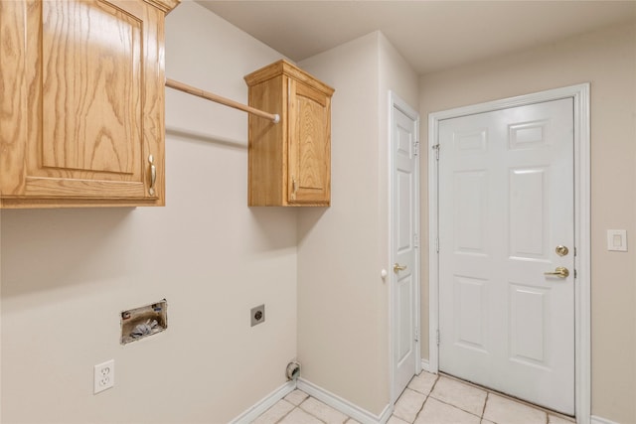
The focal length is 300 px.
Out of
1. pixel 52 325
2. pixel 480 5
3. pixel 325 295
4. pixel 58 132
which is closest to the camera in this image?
pixel 58 132

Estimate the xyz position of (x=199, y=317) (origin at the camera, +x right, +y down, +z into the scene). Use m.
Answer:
(-0.64, 0.57, 1.62)

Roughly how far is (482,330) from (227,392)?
1.84m

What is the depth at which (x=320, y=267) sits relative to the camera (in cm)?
211

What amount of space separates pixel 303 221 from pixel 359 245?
0.49 meters

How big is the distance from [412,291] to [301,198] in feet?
4.05

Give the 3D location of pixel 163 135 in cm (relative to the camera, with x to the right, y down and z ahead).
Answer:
(-60, -29, 115)

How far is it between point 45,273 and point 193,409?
1.00 m

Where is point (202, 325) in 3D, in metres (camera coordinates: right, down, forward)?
(-0.63, 0.62, 1.63)

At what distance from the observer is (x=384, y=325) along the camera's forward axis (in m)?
1.90

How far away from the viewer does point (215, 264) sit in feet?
5.55

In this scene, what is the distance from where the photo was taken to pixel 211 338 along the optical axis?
1.67 m

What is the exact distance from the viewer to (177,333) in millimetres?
1527

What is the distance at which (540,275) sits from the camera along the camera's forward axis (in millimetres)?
2023

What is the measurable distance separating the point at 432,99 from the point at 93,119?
227 cm

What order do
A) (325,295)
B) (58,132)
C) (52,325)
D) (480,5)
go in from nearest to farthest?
1. (58,132)
2. (52,325)
3. (480,5)
4. (325,295)

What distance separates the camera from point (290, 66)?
5.63 ft

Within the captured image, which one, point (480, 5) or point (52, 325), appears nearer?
point (52, 325)

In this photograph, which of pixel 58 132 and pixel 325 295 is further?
pixel 325 295

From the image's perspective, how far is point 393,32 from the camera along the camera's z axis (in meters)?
1.86

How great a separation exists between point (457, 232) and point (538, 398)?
47.8 inches

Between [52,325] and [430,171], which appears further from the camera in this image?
[430,171]

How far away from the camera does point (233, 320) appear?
1.79 meters
